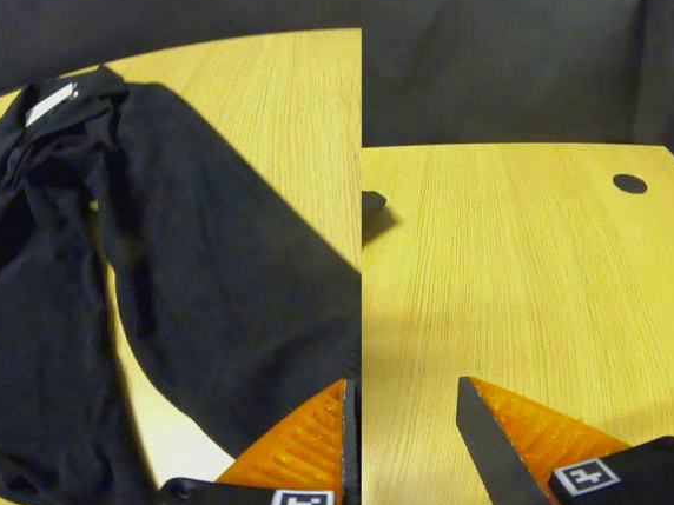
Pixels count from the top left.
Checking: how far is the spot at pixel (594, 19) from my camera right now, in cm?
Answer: 40.8
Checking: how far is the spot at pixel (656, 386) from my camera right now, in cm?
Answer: 21.5
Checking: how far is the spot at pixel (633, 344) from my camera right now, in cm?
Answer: 25.5
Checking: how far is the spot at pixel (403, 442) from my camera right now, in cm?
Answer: 25.2
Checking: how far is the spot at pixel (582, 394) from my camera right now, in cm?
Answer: 23.9
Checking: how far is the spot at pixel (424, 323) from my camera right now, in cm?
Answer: 33.9
